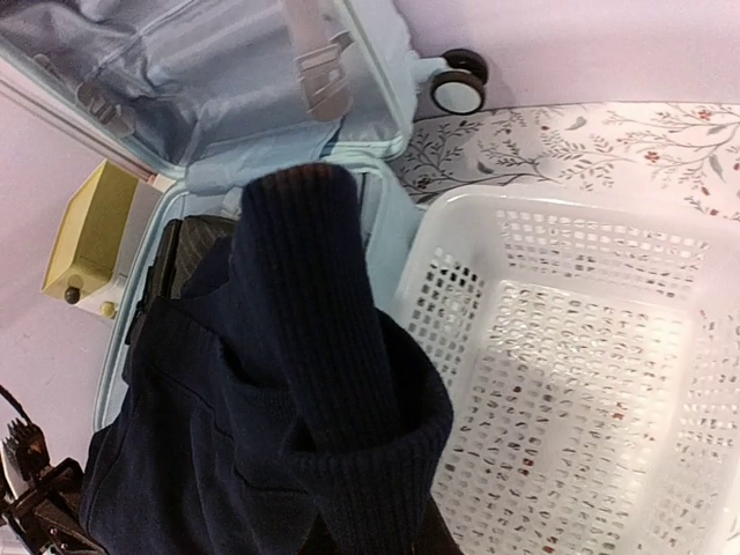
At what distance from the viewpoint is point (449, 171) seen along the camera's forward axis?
1.436 feet

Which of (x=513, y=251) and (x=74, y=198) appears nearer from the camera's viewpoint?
(x=513, y=251)

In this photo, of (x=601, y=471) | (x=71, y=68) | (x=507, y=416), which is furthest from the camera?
(x=71, y=68)

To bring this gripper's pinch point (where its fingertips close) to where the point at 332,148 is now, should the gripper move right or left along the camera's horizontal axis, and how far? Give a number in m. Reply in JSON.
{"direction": "left", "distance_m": 0.041}

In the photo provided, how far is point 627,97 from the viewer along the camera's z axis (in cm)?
34.2

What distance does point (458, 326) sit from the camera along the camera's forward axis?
0.331 m

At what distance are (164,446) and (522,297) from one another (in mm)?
327

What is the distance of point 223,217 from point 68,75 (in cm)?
30.5

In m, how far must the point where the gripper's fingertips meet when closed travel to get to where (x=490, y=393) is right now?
0.264

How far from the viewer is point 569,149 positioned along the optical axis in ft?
1.208

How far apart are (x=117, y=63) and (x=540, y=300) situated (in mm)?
584

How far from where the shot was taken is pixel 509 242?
316mm

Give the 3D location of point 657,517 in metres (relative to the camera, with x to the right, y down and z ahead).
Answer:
(0.230, 0.195, 0.216)

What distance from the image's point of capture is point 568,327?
0.315 m

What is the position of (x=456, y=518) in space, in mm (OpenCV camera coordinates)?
(75, 217, 299)

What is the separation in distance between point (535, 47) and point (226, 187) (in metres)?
0.387

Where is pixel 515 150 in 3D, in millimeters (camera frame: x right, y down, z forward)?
(159, -137, 402)

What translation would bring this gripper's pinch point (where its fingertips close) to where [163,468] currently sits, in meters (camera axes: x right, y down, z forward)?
(-0.149, 0.085, 0.136)

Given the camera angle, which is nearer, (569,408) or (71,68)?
(569,408)

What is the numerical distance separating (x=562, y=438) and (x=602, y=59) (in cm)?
36.4

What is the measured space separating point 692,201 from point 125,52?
680 mm

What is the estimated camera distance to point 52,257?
0.556 m

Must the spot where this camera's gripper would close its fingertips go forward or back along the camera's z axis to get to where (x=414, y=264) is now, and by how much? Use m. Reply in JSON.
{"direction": "forward", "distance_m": 0.199}

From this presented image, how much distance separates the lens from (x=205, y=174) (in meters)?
0.476

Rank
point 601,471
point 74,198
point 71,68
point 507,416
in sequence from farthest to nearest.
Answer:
point 74,198 → point 71,68 → point 507,416 → point 601,471

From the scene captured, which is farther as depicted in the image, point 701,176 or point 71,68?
point 71,68

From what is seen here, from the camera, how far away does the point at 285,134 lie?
430 millimetres
